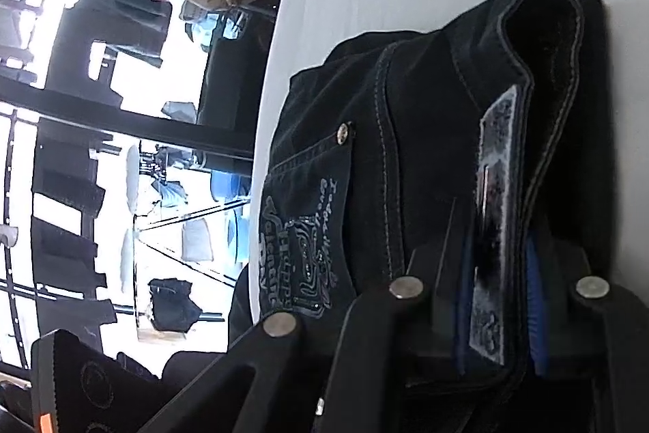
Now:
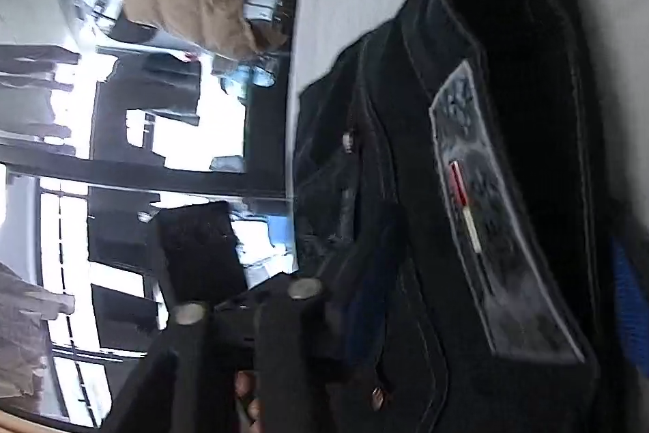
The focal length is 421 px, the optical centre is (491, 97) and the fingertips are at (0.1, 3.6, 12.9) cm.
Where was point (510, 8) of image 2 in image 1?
[540, 56]
